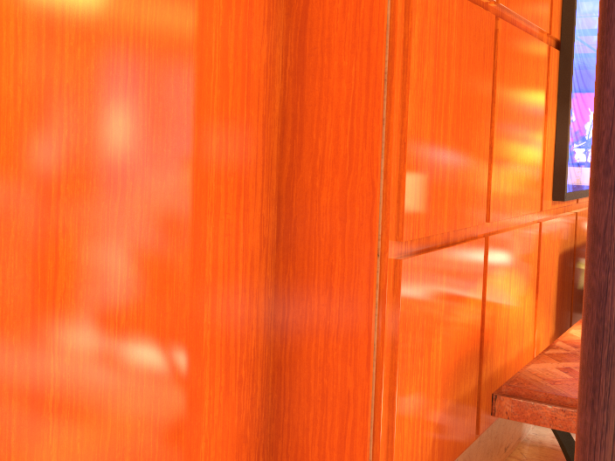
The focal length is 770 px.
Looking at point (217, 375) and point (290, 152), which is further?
point (290, 152)

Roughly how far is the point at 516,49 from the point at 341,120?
1181mm

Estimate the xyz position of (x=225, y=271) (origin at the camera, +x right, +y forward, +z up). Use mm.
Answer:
(-219, 2090, -108)

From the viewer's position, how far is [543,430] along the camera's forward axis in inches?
151

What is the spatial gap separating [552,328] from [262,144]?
7.53 ft

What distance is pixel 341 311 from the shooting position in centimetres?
220

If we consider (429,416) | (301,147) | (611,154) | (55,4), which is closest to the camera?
(611,154)

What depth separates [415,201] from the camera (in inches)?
87.5

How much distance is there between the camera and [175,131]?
186cm

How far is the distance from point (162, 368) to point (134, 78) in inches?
27.5

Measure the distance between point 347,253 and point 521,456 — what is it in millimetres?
1844

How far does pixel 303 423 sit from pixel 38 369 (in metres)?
0.94

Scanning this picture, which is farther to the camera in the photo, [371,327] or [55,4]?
[371,327]

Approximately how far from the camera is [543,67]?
133 inches

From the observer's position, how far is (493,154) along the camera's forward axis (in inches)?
111

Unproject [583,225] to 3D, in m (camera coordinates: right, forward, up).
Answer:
(1.56, 4.39, 0.03)

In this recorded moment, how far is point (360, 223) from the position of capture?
2145mm

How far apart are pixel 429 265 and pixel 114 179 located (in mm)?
1058

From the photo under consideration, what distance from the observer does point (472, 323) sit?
2.77 meters

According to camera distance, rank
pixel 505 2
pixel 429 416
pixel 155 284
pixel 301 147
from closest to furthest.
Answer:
pixel 155 284 < pixel 301 147 < pixel 429 416 < pixel 505 2

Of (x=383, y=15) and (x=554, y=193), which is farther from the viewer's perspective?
(x=554, y=193)

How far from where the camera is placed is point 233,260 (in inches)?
83.3

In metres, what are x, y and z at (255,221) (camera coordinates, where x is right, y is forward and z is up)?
(-0.15, 2.19, 0.03)
